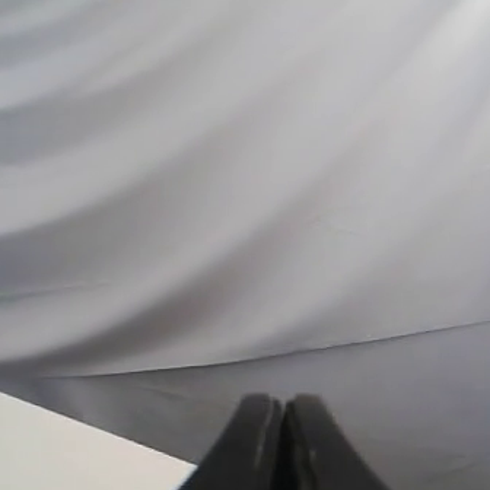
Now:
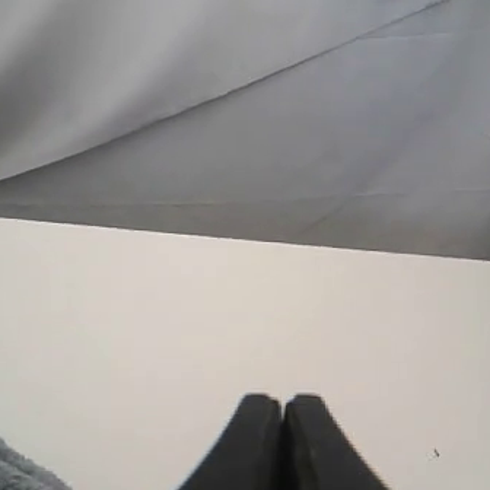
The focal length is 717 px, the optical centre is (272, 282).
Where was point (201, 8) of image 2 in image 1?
[367, 265]
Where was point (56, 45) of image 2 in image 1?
[232, 270]
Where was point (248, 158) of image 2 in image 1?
[385, 400]
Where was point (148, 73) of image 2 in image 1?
[307, 308]
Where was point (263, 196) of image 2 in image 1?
[392, 438]
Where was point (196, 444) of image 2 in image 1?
out of view
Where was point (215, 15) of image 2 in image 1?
[378, 273]
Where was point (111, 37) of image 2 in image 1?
[282, 273]
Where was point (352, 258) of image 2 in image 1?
out of view
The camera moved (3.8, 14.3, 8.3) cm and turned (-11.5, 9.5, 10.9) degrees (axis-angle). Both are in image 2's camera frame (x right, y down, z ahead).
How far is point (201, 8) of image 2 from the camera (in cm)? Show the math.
Same point in image 1: (367, 265)
Lens distortion: small
Corrected for the turn = (367, 265) rotated by (11.5, -9.5, -10.9) degrees = (230, 113)
Disparity in y = 113 - 8 = 105 px
Pixels from centre = 113 - 282 = -169 px
Depth = (focal length · move down - pixels from centre · move ahead) / disparity = (717 · 14.3 - (-169) · 8.3) / 105 = (10253.1 - (-1402.7)) / 105 = 11655.8 / 105 = 111.0 cm
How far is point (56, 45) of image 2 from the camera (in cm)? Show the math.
Same point in image 1: (232, 270)
Lens distortion: small
Corrected for the turn = (232, 270) rotated by (11.5, -9.5, -10.9) degrees = (93, 142)
Disparity in y = 142 - 45 = 97 px
Pixels from centre = 142 - 282 = -140 px
Depth = (focal length · move down - pixels from centre · move ahead) / disparity = (717 · 14.3 - (-140) · 8.3) / 97 = (10253.1 - (-1162)) / 97 = 11415.1 / 97 = 117.7 cm
